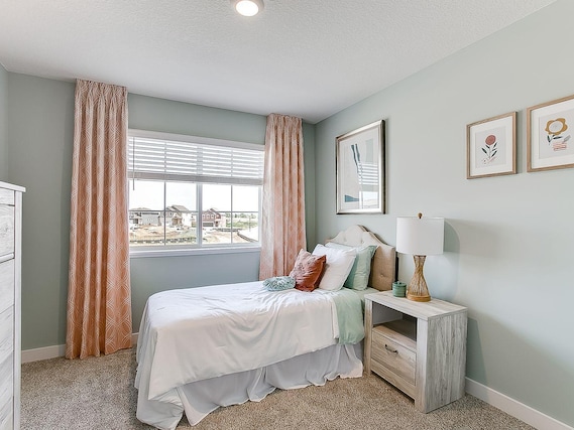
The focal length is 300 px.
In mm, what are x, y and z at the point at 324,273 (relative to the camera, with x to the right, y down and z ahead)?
(359, 554, 2814)

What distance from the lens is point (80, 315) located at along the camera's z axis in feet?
9.47

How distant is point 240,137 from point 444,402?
10.6 feet

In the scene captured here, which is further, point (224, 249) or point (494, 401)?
point (224, 249)

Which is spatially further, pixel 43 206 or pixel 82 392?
pixel 43 206

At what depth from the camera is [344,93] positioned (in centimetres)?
306

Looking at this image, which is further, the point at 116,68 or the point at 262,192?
the point at 262,192

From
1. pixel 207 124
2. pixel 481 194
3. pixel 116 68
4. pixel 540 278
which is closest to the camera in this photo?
pixel 540 278

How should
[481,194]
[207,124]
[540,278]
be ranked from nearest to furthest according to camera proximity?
1. [540,278]
2. [481,194]
3. [207,124]

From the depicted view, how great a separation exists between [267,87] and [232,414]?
2.75 m

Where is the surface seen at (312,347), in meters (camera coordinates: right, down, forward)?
(0.20, 1.02, 2.27)

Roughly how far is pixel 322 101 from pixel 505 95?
1.78 metres

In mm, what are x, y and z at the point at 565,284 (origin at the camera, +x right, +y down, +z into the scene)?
(1616, 403, 1665)

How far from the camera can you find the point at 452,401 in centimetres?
203

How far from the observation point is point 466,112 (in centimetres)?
220

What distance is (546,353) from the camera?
1.74 m

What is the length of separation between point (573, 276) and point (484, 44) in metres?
1.63

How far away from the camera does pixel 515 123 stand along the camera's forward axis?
188 centimetres

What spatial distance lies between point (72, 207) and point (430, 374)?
3.25 metres

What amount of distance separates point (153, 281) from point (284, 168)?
1.98 m

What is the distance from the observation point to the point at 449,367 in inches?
79.1

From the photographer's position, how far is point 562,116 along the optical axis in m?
1.66

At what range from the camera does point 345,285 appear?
9.38 ft
